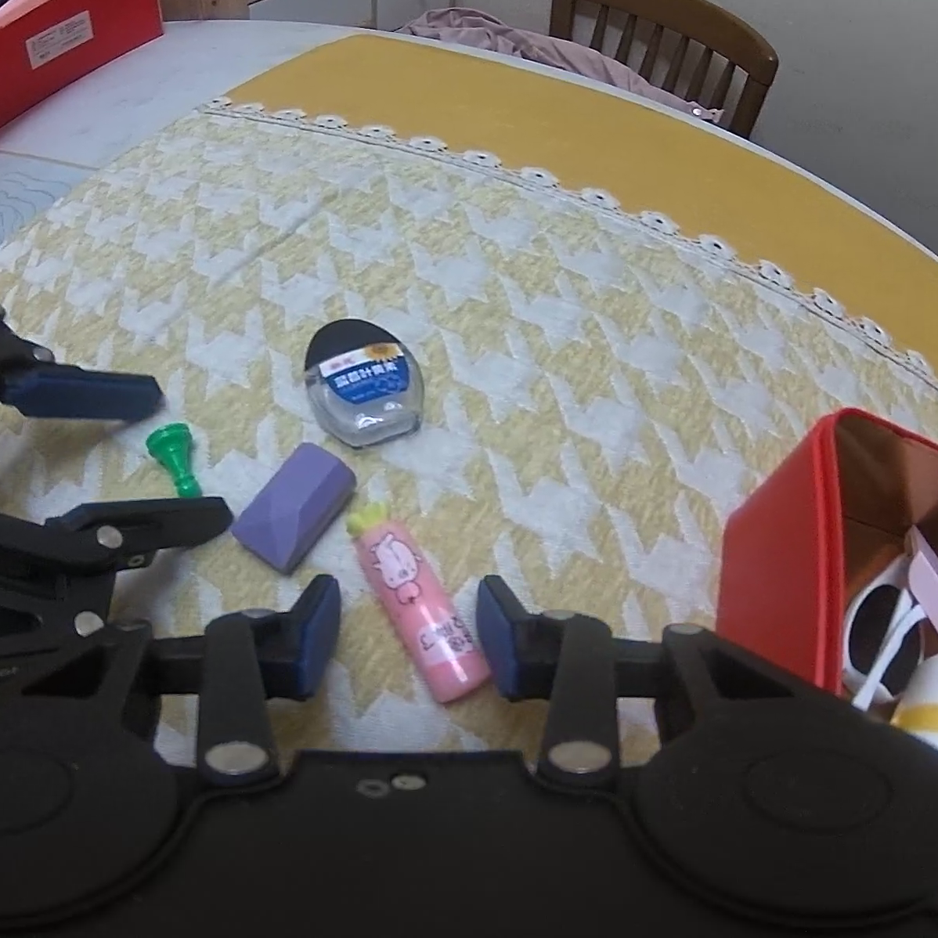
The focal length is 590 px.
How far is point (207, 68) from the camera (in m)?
0.41
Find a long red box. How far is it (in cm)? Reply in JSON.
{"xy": [30, 52], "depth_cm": 37.1}
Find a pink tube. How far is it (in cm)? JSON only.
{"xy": [418, 614], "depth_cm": 15.2}
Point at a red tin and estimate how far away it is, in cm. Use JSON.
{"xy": [778, 570], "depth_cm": 13.4}
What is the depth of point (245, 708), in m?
0.07
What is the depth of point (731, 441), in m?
0.20
